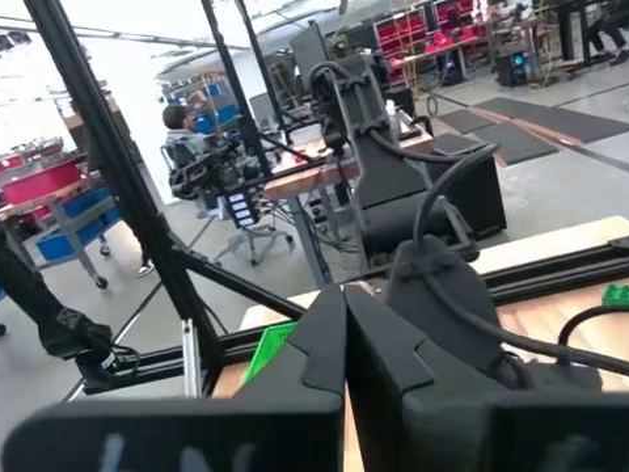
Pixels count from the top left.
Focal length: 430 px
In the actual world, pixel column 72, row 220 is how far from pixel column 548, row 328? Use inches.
Around 155.4 inches
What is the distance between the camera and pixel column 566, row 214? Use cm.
Around 257.5 centimetres
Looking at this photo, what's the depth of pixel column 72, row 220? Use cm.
Around 366.7 centimetres
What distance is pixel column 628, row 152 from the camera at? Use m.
Around 3.085 metres
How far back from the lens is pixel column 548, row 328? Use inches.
Around 23.1 inches
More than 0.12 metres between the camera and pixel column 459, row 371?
No
